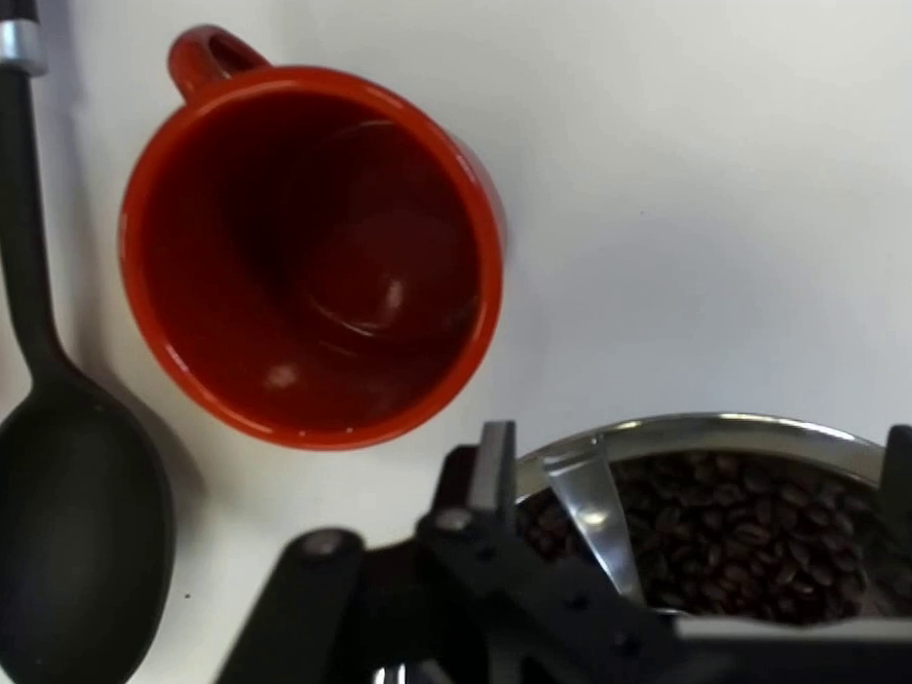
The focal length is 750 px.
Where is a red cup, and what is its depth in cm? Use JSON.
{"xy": [309, 258], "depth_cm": 25.6}
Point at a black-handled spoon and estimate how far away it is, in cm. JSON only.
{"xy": [69, 542], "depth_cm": 26.4}
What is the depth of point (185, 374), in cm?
18.9
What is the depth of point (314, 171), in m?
0.250
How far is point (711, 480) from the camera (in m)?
0.252
